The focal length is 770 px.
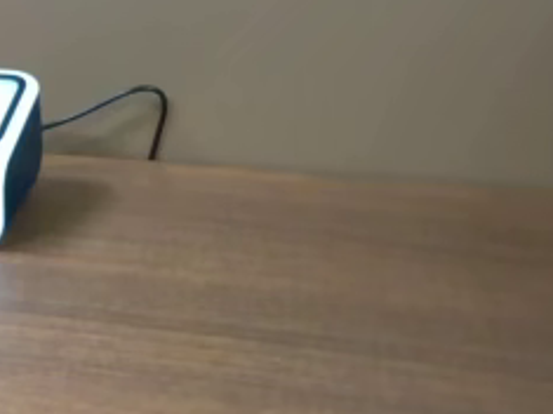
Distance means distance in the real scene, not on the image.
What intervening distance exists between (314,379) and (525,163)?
30.9 cm

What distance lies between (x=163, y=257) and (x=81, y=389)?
133 mm

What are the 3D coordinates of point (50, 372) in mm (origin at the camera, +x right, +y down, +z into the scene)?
(-116, 85, 382)

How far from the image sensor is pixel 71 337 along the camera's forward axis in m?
0.409

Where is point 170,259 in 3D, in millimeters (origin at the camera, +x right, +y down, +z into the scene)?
(-69, 34, 488)

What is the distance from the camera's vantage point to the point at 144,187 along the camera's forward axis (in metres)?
0.577

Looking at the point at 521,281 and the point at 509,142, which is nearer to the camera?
the point at 521,281

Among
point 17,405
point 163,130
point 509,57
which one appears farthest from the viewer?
point 163,130

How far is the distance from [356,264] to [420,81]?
0.567ft

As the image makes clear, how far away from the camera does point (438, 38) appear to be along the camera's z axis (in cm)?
57.5

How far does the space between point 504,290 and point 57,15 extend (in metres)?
0.383

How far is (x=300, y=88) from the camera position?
1.963 feet

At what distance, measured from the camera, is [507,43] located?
1.886ft

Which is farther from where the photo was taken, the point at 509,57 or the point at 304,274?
the point at 509,57

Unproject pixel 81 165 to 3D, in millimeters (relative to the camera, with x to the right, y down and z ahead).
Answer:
(-159, -33, 606)

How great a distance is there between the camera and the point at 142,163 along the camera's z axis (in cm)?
61.6

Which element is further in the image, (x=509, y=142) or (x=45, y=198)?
(x=509, y=142)

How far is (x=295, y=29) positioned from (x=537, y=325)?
27.4cm

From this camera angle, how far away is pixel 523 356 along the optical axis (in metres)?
0.422

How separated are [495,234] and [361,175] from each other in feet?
0.419

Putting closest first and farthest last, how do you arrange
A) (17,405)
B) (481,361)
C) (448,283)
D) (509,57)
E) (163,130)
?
(17,405)
(481,361)
(448,283)
(509,57)
(163,130)

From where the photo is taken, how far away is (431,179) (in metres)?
0.622

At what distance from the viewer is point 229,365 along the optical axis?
39.8 centimetres
